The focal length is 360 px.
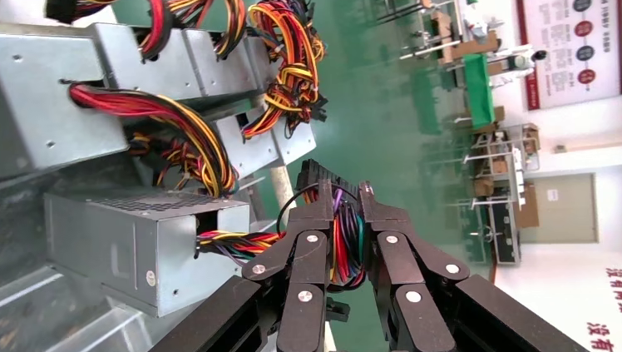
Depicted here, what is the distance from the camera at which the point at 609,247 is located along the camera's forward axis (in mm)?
5775

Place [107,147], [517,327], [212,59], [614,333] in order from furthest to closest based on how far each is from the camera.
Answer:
[614,333]
[212,59]
[107,147]
[517,327]

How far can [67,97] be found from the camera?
0.811 feet

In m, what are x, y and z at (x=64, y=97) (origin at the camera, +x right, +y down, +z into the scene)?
(-0.164, -0.052, 0.245)

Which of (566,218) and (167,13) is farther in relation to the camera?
(566,218)

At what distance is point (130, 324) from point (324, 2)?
2432 millimetres

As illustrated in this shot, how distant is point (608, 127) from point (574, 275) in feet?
7.695

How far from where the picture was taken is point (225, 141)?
14.43 inches

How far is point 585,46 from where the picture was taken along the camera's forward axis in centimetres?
504.5

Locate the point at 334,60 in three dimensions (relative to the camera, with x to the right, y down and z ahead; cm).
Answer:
(16.0, -77.3, 245.5)

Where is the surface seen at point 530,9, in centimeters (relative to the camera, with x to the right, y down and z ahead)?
(309.4, -234.8, 508.1)

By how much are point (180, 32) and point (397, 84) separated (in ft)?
11.021

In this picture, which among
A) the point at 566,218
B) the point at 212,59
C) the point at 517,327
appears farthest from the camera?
the point at 566,218

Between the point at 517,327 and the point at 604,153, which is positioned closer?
the point at 517,327

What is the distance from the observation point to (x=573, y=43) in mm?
5081

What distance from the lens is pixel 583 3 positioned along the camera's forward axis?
486.3 centimetres

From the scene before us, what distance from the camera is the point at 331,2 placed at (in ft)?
8.209

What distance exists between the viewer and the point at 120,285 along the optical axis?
25.0 centimetres

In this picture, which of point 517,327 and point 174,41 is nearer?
point 517,327

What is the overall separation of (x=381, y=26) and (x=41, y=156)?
11.062 ft

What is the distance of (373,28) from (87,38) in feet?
10.243

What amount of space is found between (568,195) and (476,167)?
1.597 meters

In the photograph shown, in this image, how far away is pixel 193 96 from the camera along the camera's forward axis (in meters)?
0.338
